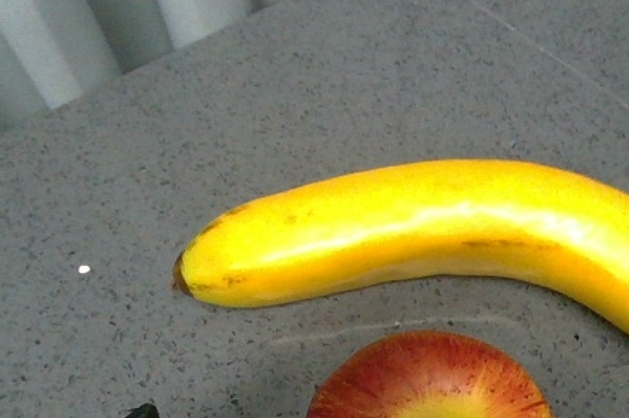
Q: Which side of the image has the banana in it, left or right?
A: right
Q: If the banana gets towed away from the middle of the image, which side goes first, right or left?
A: right
